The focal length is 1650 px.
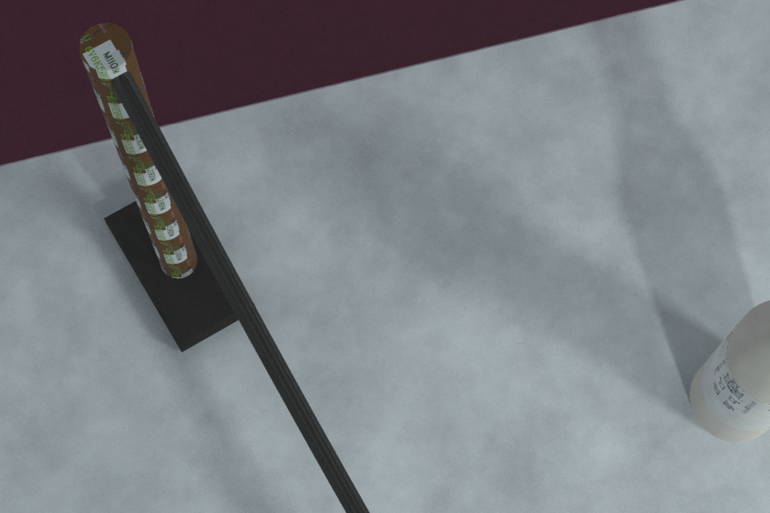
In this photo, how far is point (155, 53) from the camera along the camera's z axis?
1.638 m

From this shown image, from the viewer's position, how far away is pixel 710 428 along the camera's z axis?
1.091m

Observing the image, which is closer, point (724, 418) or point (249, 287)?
point (724, 418)

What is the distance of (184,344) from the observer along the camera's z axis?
3.604 feet

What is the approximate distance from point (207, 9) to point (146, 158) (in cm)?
70.7

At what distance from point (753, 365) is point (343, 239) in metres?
0.309

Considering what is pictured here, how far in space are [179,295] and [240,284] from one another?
280mm

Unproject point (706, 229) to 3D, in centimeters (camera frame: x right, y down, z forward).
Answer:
(22.3, -1.9, 114.4)

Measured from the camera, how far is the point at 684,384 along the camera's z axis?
1.110 m

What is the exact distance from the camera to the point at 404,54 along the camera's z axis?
1.805 meters

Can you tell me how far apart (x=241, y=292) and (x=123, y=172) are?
1.157 feet

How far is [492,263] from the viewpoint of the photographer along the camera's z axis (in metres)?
1.134

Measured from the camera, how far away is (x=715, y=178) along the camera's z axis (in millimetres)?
1155

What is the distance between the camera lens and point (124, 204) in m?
1.142

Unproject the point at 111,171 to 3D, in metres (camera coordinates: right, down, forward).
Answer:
(-0.190, -0.059, 1.149)

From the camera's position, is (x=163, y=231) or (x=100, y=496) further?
(x=100, y=496)

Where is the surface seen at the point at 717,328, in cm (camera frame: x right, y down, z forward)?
(22.6, 4.9, 112.3)

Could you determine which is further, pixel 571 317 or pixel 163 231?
pixel 571 317

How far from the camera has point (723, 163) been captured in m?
1.159

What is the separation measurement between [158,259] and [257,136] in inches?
4.89
